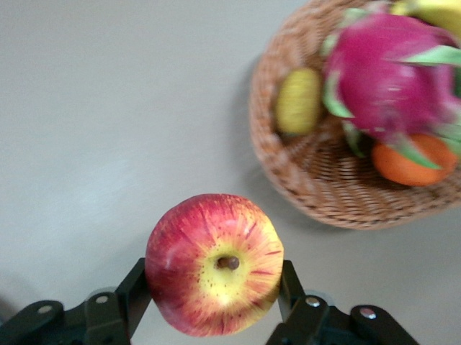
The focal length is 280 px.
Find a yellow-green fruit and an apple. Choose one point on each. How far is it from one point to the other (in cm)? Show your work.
Yellow-green fruit: pixel (298, 107), depth ≈ 27.0 cm
Apple: pixel (215, 249), depth ≈ 12.8 cm
Offset across the image ≈ 12.3 cm
Depth offset = 27.0 - 12.8 = 14.2 cm
Straight-line distance = √(offset across the image² + depth offset²) = √(12.3² + 14.2²) = 18.8 cm
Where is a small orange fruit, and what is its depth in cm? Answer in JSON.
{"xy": [396, 168], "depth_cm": 28.0}
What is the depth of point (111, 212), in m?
0.34
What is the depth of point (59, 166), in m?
0.34
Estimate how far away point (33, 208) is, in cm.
34.3
